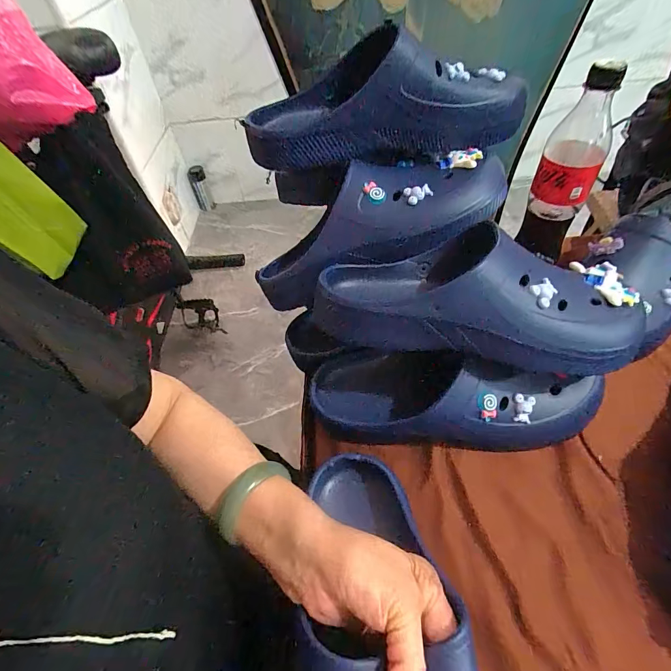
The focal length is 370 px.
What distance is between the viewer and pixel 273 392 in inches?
44.68

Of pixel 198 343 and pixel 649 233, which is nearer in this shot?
pixel 649 233

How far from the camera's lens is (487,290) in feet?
0.929

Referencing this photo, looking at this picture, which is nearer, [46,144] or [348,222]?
[348,222]

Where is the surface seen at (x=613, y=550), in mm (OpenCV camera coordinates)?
(227, 176, 303)

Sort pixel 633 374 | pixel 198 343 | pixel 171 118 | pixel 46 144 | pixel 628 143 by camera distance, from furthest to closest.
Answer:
pixel 171 118 > pixel 198 343 > pixel 628 143 > pixel 46 144 > pixel 633 374

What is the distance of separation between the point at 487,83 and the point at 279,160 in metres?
0.230

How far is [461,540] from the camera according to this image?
0.317 metres

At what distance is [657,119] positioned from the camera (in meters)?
0.633

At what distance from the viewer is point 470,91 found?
0.376 metres

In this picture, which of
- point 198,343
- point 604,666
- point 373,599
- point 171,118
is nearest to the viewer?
point 373,599

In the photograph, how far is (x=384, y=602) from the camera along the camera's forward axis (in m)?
0.213

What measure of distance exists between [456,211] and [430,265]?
58 millimetres

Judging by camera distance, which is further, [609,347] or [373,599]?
[609,347]

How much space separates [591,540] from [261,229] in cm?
160.6

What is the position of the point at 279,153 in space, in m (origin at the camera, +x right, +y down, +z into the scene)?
(-0.057, -0.183, 0.374)

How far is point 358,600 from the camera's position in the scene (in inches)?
8.55

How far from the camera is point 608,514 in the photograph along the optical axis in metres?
0.319

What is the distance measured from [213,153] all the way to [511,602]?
185.0 centimetres

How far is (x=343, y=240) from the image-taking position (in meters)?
0.377

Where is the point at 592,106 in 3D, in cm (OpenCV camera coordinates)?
(26.9, -24.0, 38.8)

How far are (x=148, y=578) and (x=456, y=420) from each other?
0.269 meters

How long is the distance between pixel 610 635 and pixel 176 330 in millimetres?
1283
